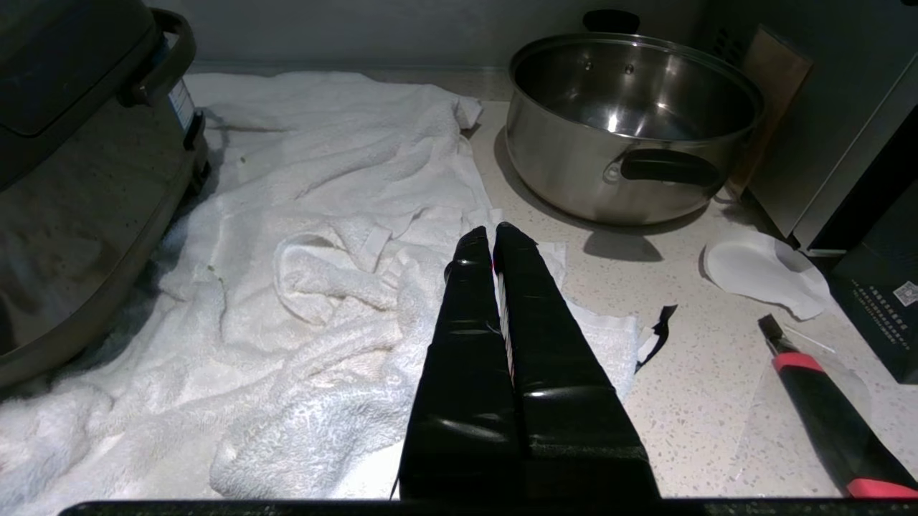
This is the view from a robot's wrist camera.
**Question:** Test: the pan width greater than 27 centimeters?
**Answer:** nope

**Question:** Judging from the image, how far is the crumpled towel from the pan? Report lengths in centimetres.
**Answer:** About 38.2 centimeters apart.

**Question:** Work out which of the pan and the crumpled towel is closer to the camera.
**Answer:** The crumpled towel is closer.

